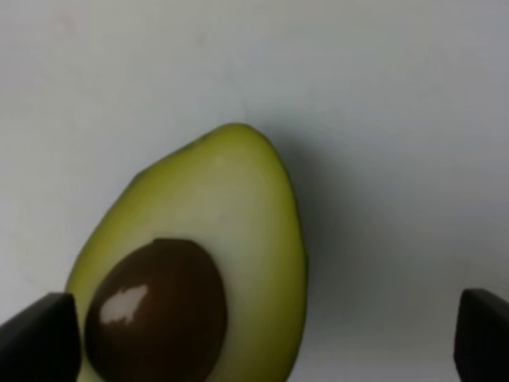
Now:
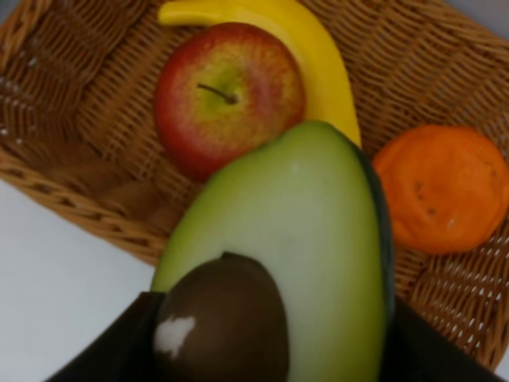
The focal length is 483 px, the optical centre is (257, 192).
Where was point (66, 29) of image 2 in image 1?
out of view
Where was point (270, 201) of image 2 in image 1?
moved
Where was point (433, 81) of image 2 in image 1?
out of view
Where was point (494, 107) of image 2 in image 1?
out of view
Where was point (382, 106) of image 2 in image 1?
out of view
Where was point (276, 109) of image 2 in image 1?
out of view
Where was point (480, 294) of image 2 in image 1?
out of view
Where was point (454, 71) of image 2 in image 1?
out of view
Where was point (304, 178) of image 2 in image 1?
moved
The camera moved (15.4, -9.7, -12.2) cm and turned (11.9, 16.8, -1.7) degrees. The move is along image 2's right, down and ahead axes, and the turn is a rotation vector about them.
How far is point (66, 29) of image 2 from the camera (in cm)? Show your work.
Match in image 1: out of view, so can't triangulate
Depth ~ 25.4 cm
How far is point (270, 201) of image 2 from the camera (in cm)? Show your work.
Match in image 1: it moved, so can't triangulate
Depth ~ 9.0 cm
